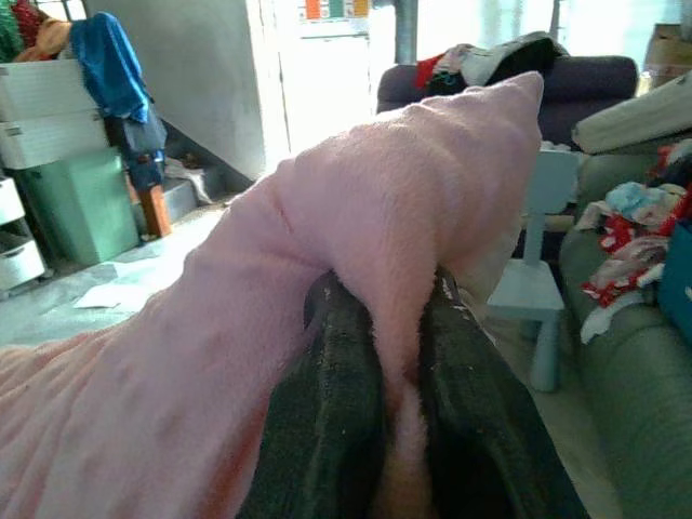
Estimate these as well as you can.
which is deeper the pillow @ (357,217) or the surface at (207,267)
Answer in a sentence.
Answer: Seen from the camera, of the pillow @ (357,217) and the surface at (207,267) the further one is the surface at (207,267).
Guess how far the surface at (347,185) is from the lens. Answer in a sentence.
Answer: The surface at (347,185) sits 9.0 cm from the camera.
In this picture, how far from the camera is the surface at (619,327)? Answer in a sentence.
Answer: Relative to the camera, the surface at (619,327) sits at a depth of 93.8 cm.
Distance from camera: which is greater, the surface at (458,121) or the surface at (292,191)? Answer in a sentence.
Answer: Comparing the surface at (458,121) with the surface at (292,191), the object at greater depth is the surface at (458,121).
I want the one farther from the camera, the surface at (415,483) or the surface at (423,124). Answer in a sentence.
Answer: Out of the surface at (415,483) and the surface at (423,124), the one further from the camera is the surface at (423,124).
